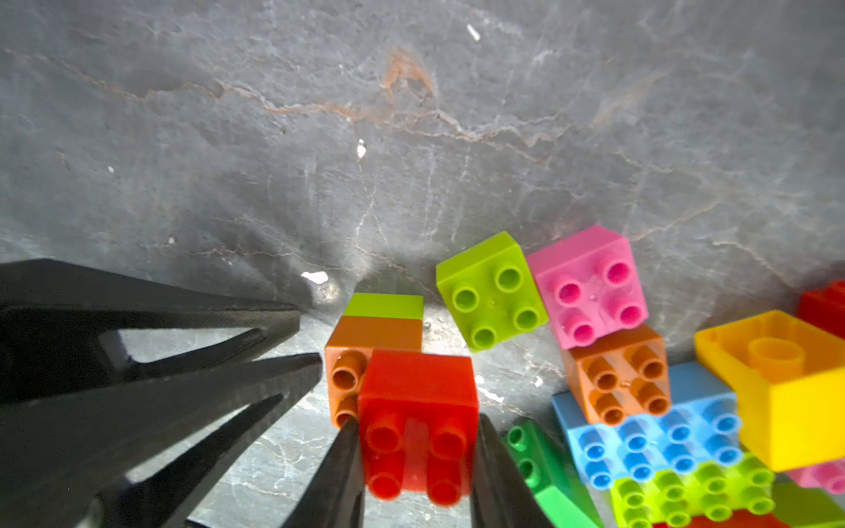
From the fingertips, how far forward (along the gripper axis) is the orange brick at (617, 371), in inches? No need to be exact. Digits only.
1
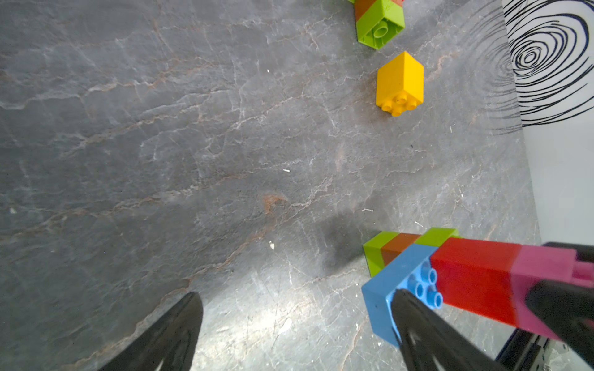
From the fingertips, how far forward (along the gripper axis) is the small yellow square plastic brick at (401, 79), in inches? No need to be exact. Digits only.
6
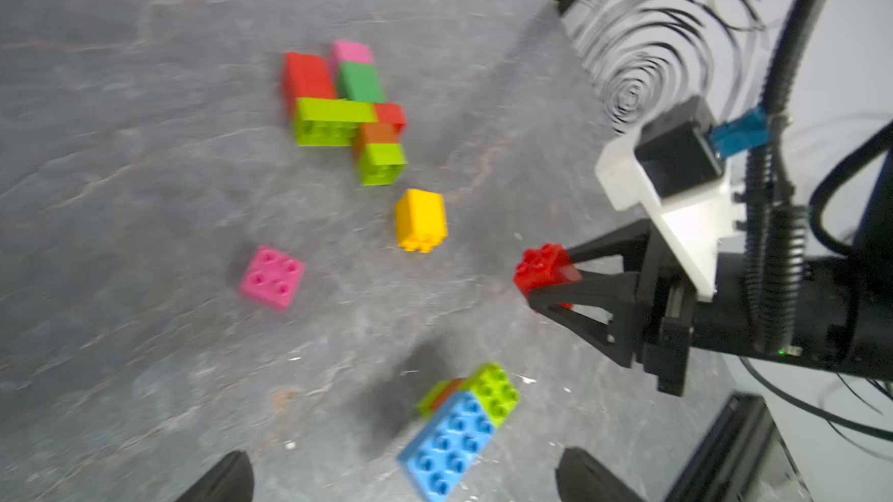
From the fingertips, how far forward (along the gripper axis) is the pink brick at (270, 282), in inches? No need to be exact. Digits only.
6
